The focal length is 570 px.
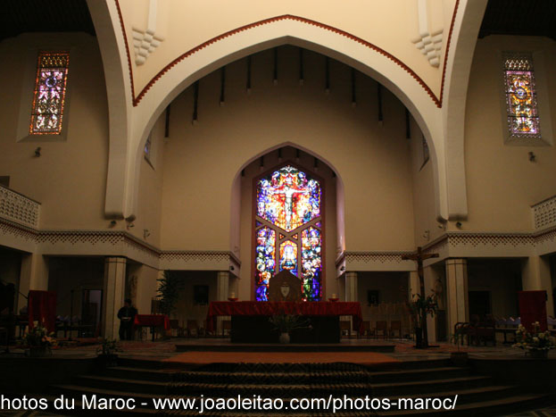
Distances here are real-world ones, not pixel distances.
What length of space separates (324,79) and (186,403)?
14.7 m

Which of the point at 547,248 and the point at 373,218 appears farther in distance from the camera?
the point at 373,218

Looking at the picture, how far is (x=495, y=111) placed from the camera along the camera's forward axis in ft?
50.8

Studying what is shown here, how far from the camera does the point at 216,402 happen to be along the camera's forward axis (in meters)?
7.16

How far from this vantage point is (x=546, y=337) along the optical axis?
8.71 metres

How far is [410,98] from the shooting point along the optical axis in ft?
49.9

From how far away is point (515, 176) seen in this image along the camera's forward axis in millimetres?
15134

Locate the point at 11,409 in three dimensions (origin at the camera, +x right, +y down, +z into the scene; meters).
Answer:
(-3.58, 2.70, 7.73)

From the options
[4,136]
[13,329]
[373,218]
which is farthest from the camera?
[373,218]

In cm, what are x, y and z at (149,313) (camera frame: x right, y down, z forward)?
(-392, 322, 1748)

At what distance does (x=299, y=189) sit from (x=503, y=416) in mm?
15539

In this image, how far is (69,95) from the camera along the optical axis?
51.9 feet

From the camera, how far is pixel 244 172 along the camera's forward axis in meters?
22.0

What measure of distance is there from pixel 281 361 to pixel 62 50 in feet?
39.2

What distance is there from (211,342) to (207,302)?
308 inches

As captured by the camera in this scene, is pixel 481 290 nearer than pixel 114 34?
No

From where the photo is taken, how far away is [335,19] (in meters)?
15.8

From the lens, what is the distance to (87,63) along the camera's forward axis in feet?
52.1

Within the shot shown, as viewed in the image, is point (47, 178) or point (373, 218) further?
point (373, 218)

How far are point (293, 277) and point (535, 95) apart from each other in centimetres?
912

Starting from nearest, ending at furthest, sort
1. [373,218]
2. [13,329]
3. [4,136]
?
[13,329], [4,136], [373,218]

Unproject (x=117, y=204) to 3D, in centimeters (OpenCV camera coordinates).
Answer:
(-413, -11, 1472)

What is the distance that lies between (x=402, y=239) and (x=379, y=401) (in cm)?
1212
